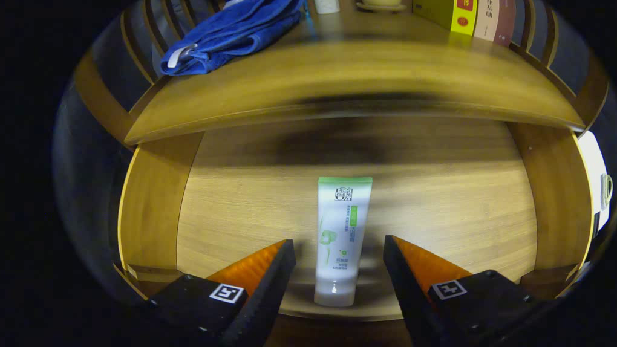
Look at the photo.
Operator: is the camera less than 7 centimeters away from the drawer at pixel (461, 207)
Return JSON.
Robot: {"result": false}
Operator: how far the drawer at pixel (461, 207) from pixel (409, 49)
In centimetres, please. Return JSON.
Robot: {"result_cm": 18.1}
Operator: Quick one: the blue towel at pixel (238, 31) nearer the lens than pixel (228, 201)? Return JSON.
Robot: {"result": true}
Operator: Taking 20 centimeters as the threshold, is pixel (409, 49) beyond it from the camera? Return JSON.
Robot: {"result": false}
